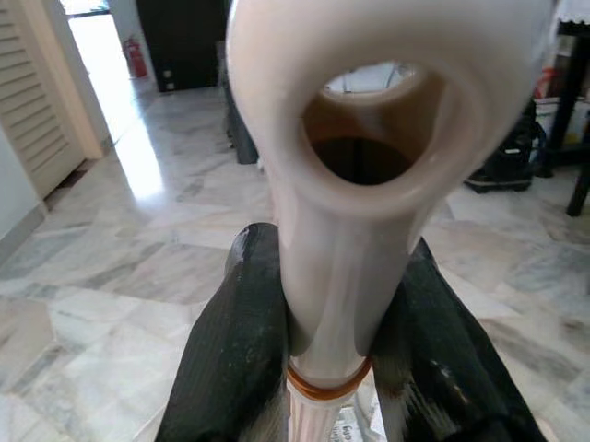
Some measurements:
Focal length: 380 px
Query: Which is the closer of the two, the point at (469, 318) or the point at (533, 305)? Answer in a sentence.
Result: The nearer to the camera, of the point at (469, 318) and the point at (533, 305), is the point at (469, 318).
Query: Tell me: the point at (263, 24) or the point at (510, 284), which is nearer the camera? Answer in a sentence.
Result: Of the point at (263, 24) and the point at (510, 284), nearest the camera position is the point at (263, 24).
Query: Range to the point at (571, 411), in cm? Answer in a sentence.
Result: The distance between the lens and the point at (571, 411) is 83 cm.
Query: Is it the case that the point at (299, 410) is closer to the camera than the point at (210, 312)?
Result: no
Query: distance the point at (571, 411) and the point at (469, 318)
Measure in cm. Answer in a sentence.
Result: In the real scene, the point at (571, 411) and the point at (469, 318) are separated by 105 cm, point to point.
